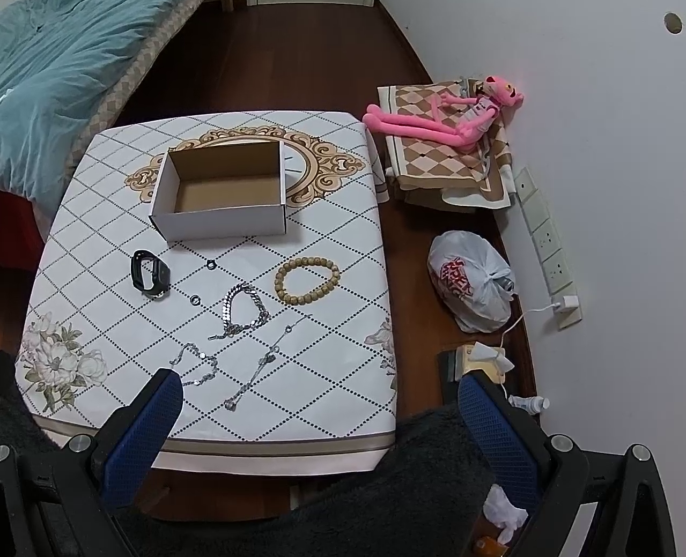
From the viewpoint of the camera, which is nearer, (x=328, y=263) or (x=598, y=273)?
(x=328, y=263)

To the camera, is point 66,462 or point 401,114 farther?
point 401,114

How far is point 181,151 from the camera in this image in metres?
0.421

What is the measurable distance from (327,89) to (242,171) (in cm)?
107.4

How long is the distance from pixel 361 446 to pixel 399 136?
32.98 inches

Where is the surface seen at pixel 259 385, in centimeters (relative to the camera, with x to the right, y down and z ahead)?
(-9.8, 12.8, 37.1)

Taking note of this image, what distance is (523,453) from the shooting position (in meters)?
0.067

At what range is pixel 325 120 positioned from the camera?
1.864ft

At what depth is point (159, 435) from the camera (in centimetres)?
8.2

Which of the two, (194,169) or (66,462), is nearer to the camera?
(66,462)

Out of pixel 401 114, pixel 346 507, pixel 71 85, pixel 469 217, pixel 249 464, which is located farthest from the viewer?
pixel 469 217

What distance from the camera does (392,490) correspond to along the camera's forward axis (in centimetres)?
29.9

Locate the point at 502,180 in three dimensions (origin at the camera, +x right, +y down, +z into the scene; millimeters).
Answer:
(463, -278, 845)

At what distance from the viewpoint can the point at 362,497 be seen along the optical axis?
0.301m

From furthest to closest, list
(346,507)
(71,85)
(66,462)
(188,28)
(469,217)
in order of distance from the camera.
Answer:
(188,28)
(469,217)
(71,85)
(346,507)
(66,462)

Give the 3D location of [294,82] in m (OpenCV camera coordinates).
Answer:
(-0.209, -0.892, 1.308)

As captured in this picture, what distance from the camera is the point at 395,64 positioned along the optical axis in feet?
4.859

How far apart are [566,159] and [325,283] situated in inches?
25.93

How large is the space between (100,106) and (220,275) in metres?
0.590

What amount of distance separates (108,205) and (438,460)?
612 mm

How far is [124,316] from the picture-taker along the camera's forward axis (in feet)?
1.243

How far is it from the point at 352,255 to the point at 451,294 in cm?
44.5

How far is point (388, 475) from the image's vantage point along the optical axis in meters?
0.322
